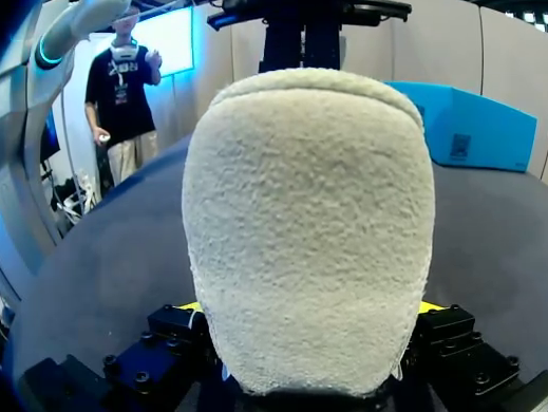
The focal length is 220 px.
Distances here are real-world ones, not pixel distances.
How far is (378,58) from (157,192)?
1744 millimetres

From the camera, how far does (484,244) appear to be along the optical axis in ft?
0.447

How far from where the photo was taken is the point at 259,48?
1.435 m

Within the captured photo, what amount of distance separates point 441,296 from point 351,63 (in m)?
1.683

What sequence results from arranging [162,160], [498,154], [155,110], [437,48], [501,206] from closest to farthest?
[501,206], [498,154], [162,160], [437,48], [155,110]

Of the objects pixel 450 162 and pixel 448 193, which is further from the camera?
pixel 450 162

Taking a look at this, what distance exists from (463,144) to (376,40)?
154.8 cm

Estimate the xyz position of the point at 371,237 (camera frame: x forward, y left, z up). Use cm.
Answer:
(4.5, -2.1, -0.7)

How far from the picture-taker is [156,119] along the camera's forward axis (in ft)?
6.110

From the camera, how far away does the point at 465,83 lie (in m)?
1.081

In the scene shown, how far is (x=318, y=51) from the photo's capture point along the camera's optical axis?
112 millimetres

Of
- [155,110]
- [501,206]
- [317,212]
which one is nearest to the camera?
[317,212]

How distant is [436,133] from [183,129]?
2099 mm

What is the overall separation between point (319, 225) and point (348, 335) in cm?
3.0

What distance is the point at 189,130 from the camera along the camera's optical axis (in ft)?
6.371

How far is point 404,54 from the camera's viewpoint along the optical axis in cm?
122.3

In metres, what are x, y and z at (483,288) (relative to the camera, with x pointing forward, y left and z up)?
(0.101, -0.152, -0.062)

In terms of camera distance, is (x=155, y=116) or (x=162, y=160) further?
(x=155, y=116)

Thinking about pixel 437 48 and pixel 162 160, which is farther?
pixel 437 48

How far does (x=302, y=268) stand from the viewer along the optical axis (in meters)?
0.048

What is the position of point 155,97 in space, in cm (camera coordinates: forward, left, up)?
(172.2, 116.6, 101.4)

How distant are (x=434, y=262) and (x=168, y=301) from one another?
0.209m

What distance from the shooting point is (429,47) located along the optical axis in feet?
3.556
